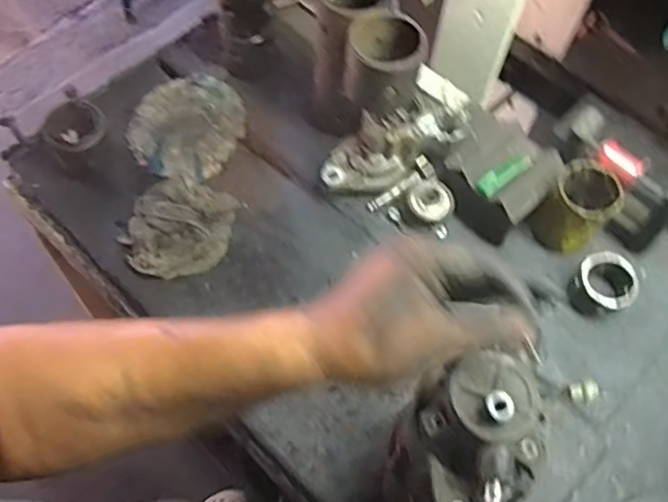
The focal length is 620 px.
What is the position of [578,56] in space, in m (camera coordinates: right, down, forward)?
(0.605, -0.479, 1.538)

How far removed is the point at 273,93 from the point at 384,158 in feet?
0.889

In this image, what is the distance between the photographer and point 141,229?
850mm

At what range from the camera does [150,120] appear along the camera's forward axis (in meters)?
0.951

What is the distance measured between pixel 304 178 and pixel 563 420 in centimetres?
47.6

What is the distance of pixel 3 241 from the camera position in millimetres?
2008

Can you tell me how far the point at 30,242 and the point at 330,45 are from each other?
1.584 m

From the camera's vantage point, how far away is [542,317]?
2.616ft

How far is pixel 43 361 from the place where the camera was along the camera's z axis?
15.48 inches

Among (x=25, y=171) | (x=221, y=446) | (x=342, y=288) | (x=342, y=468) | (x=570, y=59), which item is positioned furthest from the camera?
(x=570, y=59)

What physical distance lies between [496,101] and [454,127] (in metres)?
0.735

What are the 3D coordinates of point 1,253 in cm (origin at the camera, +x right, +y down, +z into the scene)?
(-107.2, 0.7, 200.9)

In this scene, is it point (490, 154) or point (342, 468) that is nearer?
point (342, 468)

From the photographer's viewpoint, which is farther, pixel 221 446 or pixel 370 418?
pixel 221 446

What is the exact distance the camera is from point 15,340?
393 mm

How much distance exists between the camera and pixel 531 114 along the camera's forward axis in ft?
5.004

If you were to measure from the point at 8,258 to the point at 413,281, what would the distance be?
6.532 feet

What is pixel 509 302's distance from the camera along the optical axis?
36.6 centimetres

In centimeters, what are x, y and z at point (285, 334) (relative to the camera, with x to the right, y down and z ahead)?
(-3.0, 5.1, 38.0)

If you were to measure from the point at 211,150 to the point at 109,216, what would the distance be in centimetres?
17.7

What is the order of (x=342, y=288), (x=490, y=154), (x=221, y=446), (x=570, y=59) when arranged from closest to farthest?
(x=342, y=288), (x=490, y=154), (x=221, y=446), (x=570, y=59)

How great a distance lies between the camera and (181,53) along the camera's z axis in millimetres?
1012

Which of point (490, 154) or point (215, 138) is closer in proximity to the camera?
point (490, 154)
